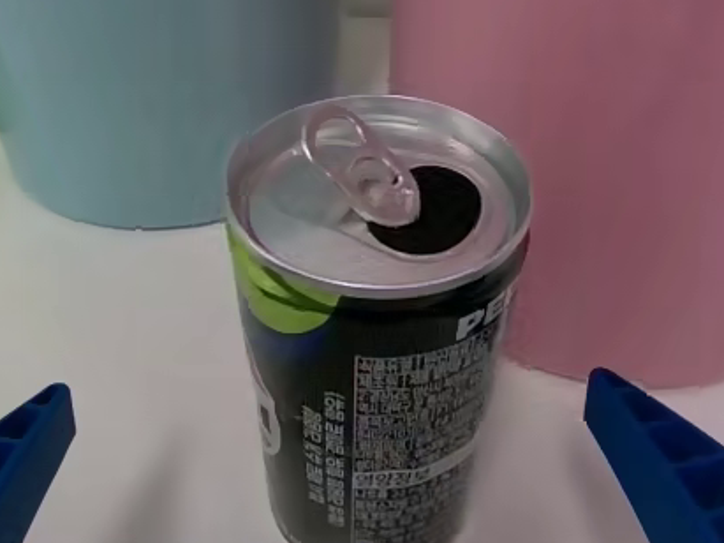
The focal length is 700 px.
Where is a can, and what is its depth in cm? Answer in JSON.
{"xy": [376, 279], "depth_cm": 10.2}
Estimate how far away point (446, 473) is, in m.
0.137
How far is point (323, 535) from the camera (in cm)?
15.2
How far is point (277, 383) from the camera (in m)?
0.122
